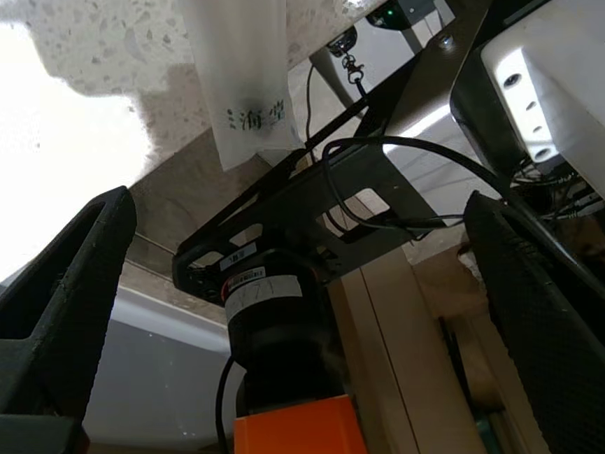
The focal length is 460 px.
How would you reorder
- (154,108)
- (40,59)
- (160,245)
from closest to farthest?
(40,59)
(154,108)
(160,245)

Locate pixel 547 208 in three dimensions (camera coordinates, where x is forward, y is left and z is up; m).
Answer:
(0.443, -0.227, 0.017)

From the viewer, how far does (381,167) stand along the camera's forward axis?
13.52 inches

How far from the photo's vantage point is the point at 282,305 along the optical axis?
36.7cm

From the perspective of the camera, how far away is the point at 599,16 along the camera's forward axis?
0.863 ft

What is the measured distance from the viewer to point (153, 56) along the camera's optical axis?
16.0 centimetres

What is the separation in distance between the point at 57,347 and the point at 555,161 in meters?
0.409

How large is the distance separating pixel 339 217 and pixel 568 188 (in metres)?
0.209

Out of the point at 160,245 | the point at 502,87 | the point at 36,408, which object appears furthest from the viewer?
the point at 160,245

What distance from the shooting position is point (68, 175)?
0.195 m

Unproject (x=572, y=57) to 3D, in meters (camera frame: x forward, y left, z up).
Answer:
(0.263, -0.148, 0.094)

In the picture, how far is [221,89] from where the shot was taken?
0.161 meters

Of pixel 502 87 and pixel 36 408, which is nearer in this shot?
pixel 36 408

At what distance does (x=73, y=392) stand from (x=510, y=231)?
0.103 metres

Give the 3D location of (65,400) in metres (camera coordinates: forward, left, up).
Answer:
(0.082, 0.045, -0.033)

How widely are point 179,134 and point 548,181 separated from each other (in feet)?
1.148

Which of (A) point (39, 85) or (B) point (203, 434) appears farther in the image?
(B) point (203, 434)

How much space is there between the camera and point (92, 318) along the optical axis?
95 mm

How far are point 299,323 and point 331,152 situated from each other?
0.137 metres

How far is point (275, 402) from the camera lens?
0.337 m

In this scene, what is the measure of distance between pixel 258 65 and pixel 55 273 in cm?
10.0

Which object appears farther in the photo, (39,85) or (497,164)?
(497,164)

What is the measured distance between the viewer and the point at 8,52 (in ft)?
0.479
